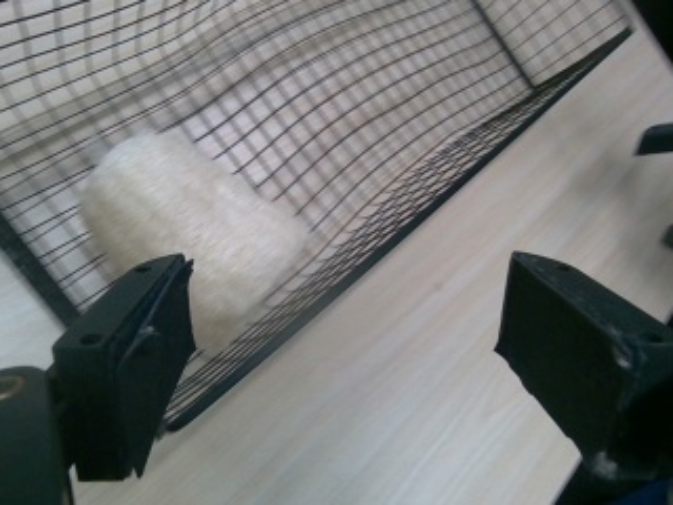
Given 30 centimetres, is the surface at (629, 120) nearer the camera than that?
No.
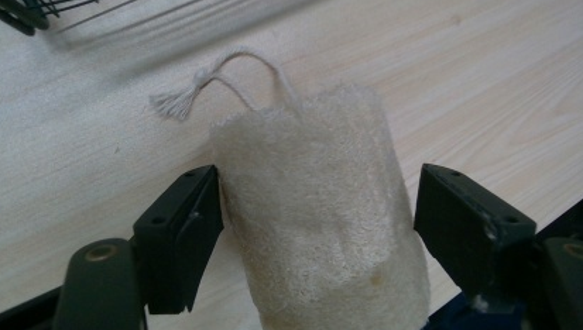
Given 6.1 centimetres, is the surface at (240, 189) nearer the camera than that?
No.
